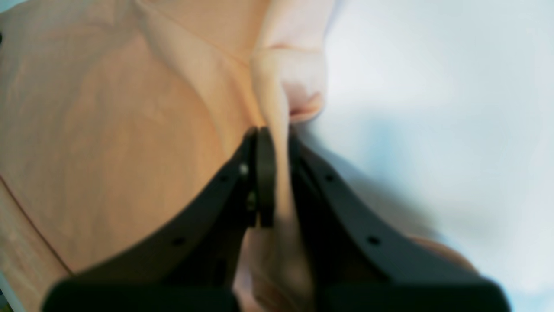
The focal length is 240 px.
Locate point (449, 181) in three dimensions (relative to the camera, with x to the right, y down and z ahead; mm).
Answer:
(83, 12, 115)

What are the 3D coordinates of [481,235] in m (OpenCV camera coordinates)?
(0.095, 0.037, 0.110)

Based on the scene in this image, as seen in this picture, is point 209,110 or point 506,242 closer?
point 506,242

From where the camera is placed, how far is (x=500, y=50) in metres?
0.106

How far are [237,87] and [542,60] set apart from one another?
14.4 cm

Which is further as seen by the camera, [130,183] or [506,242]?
[130,183]

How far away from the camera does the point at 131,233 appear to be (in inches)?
6.59

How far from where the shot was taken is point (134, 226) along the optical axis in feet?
0.548

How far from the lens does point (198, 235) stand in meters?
0.060

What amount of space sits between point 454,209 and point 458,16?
0.093 metres

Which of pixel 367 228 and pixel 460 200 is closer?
pixel 367 228

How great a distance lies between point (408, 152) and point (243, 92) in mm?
97

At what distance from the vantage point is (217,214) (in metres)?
0.068

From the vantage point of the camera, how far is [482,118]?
109mm

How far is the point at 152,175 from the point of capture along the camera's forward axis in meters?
0.164

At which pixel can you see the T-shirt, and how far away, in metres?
(108,130), 0.177 metres

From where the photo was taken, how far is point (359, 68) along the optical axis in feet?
0.428

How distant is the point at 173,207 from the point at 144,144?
0.050m
